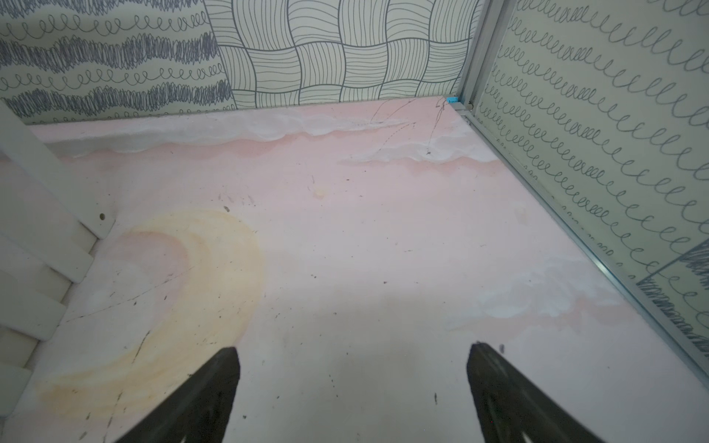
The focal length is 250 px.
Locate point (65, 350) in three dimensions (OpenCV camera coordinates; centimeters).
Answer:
(-18.3, 8.0, 15.9)

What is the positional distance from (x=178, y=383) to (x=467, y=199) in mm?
271

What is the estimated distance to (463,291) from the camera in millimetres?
190

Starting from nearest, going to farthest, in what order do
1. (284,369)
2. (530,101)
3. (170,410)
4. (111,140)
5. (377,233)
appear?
(170,410) < (284,369) < (377,233) < (111,140) < (530,101)

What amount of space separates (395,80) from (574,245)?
0.33 meters

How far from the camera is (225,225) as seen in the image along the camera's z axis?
0.743 feet

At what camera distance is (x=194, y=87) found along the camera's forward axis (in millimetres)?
367

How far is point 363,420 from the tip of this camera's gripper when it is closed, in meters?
0.07

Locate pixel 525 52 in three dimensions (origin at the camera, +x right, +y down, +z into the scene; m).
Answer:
(0.241, -0.210, 0.341)

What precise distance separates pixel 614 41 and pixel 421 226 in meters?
0.26

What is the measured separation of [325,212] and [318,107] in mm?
204

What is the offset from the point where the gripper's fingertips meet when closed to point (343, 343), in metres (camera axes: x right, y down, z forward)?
(-0.006, 0.028, 0.070)

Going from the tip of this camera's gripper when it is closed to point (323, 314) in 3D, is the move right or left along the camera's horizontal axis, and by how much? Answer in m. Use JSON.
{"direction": "left", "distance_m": 0.020}

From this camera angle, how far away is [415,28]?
1.214 feet

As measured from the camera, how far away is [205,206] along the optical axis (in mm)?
242

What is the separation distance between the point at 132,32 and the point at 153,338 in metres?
0.36

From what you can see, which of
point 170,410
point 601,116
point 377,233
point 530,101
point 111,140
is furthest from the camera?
point 530,101

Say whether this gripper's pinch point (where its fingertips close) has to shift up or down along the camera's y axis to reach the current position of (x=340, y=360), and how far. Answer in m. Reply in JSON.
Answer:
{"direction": "down", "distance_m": 0.035}

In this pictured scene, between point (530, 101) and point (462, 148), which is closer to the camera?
point (462, 148)

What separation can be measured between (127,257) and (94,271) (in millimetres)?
22

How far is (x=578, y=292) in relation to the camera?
0.625 ft

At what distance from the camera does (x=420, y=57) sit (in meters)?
0.40

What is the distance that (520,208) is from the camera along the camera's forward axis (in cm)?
24.7

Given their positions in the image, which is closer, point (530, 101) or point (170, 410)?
point (170, 410)

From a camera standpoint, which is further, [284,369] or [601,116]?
[601,116]

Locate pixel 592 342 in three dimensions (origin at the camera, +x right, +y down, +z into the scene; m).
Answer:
(0.163, 0.079, 0.167)

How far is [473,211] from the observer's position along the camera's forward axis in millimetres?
244
